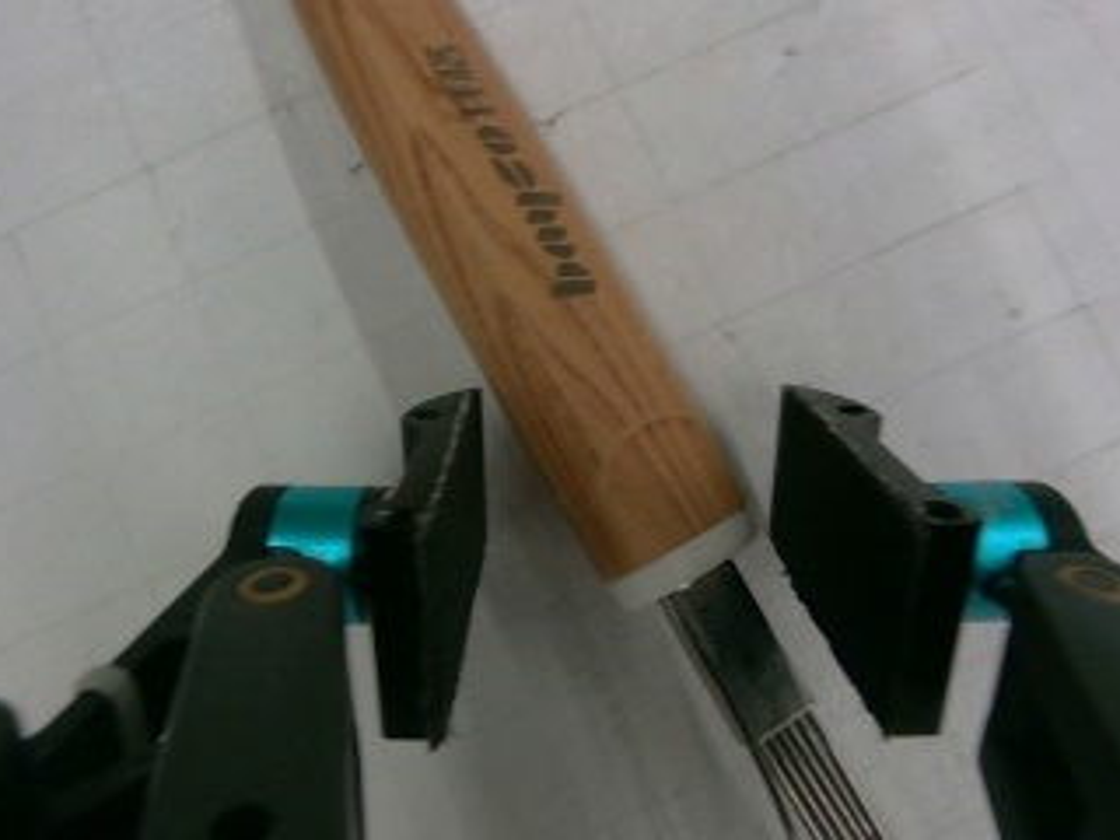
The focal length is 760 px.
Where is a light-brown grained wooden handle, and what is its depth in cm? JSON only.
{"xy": [617, 435], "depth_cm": 8.7}
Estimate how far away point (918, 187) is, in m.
0.110
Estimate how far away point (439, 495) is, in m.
0.069
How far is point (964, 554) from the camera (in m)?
0.067
